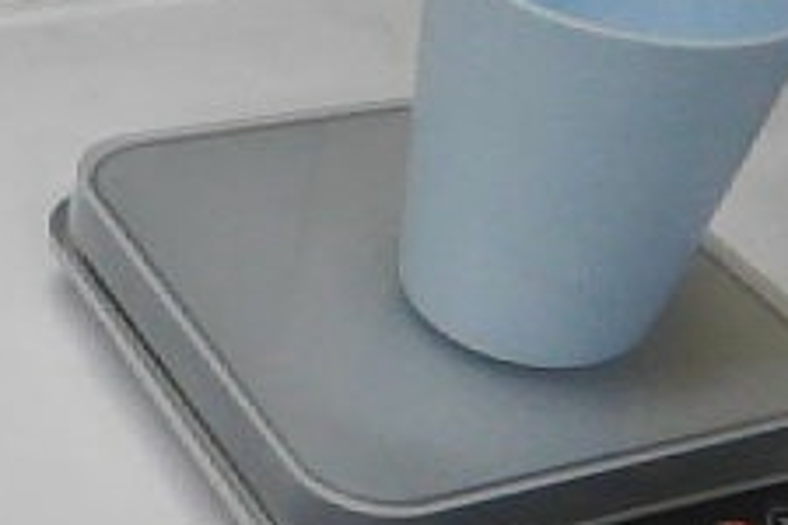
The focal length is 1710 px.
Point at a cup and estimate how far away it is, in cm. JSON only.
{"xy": [632, 124], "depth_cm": 31.8}
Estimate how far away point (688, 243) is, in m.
0.36
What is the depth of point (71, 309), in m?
0.44
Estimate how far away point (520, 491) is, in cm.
34.3
